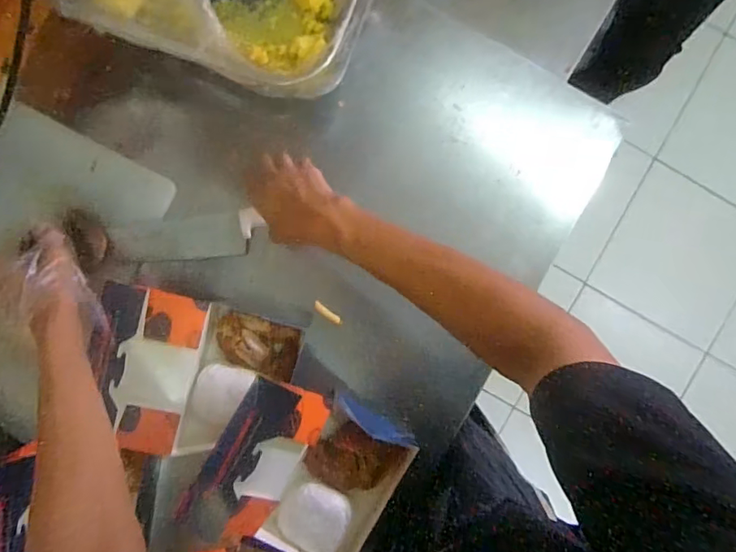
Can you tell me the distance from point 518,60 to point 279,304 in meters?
0.424

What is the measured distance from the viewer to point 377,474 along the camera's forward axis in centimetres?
60.3

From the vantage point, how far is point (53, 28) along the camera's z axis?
0.630 meters

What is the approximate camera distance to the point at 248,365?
58.7 cm

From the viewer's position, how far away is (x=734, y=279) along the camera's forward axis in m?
1.485

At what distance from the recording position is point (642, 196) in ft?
4.887

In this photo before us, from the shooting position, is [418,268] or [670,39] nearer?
[418,268]

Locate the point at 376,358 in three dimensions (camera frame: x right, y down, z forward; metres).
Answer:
(0.010, 0.101, 0.645)

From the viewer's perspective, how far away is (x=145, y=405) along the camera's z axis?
0.545m

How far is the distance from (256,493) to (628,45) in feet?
3.984

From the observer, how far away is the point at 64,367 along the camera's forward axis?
1.453 ft

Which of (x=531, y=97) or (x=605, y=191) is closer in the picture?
(x=531, y=97)

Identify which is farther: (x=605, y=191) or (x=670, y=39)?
(x=605, y=191)

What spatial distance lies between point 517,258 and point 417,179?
155 mm

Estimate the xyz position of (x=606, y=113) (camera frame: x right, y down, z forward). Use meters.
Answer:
(0.278, -0.189, 0.634)

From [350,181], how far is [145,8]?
0.943 feet

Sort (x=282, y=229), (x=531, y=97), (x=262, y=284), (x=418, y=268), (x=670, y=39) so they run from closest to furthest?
(x=418, y=268), (x=282, y=229), (x=531, y=97), (x=262, y=284), (x=670, y=39)

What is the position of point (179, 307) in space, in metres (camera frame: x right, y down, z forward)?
(-0.203, 0.034, 0.564)

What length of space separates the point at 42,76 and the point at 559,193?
2.064 ft

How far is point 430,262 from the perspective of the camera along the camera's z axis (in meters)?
0.436

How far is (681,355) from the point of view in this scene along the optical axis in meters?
1.421

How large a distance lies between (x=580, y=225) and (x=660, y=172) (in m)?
0.241

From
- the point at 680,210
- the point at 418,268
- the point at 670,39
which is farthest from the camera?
the point at 680,210
